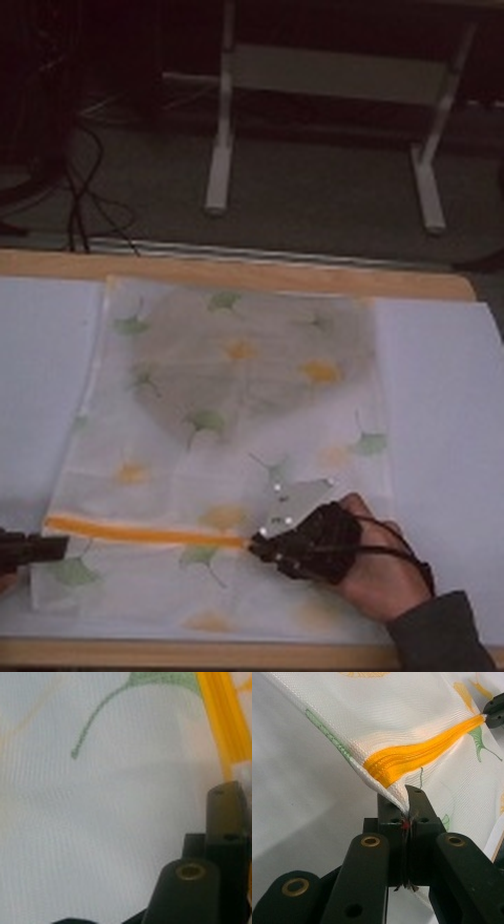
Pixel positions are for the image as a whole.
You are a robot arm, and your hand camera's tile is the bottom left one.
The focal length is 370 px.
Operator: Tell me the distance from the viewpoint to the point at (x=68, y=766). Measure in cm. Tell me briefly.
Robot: The camera sees the point at (x=68, y=766) at a depth of 12.2 centimetres.
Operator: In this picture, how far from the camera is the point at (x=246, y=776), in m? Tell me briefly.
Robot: From where the picture was taken, the point at (x=246, y=776) is about 0.108 metres away.
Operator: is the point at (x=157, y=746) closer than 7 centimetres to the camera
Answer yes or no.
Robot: no
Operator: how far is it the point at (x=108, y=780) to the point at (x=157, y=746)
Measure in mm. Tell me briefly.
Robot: The distance of the point at (x=108, y=780) from the point at (x=157, y=746) is about 19 millimetres.
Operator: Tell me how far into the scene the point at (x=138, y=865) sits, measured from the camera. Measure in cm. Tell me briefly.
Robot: Along the camera's viewing axis, the point at (x=138, y=865) is 10.7 centimetres out.
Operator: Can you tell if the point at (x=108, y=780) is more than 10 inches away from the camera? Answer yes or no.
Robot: no
